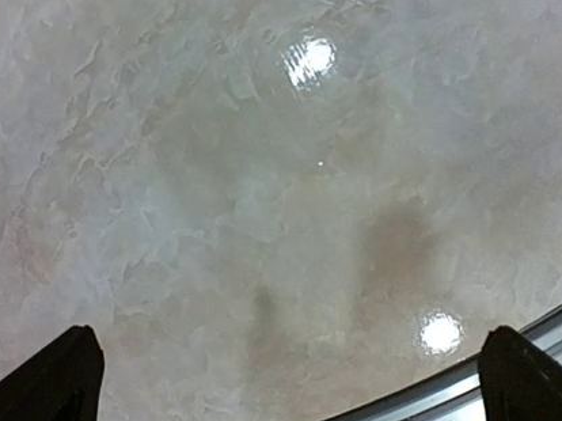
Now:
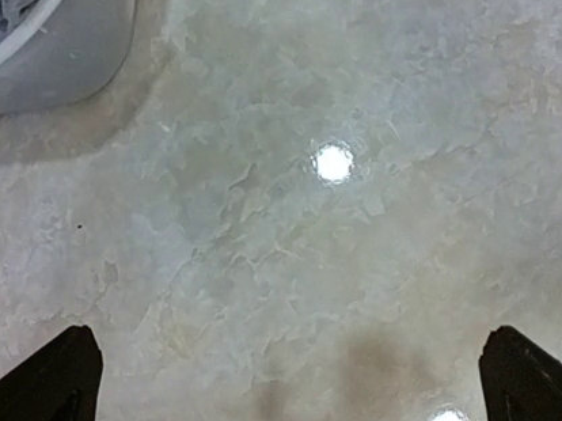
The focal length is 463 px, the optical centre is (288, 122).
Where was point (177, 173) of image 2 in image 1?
[23, 64]
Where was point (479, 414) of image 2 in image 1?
[399, 369]
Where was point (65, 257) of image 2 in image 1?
out of view
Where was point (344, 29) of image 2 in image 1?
out of view
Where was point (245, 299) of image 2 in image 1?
[96, 212]
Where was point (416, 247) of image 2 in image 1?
[300, 142]
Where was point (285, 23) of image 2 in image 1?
out of view
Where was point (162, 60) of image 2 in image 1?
out of view
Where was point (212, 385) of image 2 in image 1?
[75, 316]
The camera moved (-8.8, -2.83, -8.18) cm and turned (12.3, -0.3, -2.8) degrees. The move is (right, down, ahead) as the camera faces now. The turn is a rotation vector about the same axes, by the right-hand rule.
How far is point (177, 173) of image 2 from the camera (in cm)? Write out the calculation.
Same point in image 1: (23, 64)
Lens distortion: too large to triangulate
Depth by eye ≈ 36.4 cm
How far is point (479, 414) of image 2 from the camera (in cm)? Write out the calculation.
Same point in image 1: (399, 369)
Lens distortion: too large to triangulate
Depth by eye ≈ 28.2 cm
